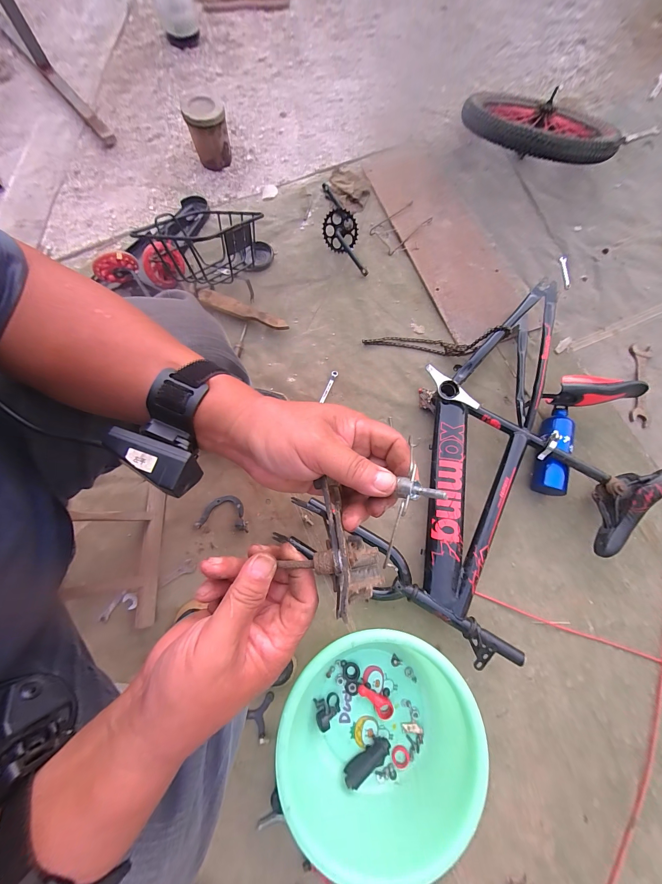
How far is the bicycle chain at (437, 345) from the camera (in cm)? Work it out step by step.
Opposite edges: (364, 345), (511, 331)
Physical span across the view ~ 39.4 cm
Span in the image = sqrt((511 - 364)**2 + (345 - 331)**2) = 148 px
Focal length ~ 300 px
Distance from the camera = focal length * physical span / span in the image = 300 * 39.4 / 148 = 79.9 cm
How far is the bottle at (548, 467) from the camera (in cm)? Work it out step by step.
Opposite edges: (560, 407), (547, 495)
Physical span across the view ~ 21.8 cm
Span in the image = sqrt((560 - 547)**2 + (495 - 407)**2) = 89 px
Distance from the camera = focal length * physical span / span in the image = 300 * 21.8 / 89 = 73.5 cm
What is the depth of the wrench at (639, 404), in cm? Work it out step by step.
Opposite edges: (642, 347), (642, 428)
Physical span across the view ~ 22.1 cm
Span in the image = 428 - 347 = 81 px
Distance from the camera = focal length * physical span / span in the image = 300 * 22.1 / 81 = 81.9 cm
